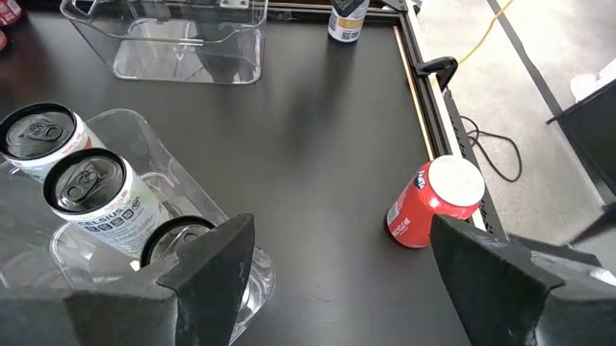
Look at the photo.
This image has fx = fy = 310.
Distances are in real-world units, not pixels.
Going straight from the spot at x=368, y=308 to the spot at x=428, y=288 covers 8 cm.
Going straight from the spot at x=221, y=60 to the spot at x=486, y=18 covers 234 cm.
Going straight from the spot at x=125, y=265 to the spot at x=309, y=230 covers 21 cm.
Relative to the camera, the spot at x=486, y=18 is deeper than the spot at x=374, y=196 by 172 cm.
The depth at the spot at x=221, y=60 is 45 cm.
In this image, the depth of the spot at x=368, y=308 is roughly 35 cm.
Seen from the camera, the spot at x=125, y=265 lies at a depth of 35 cm.
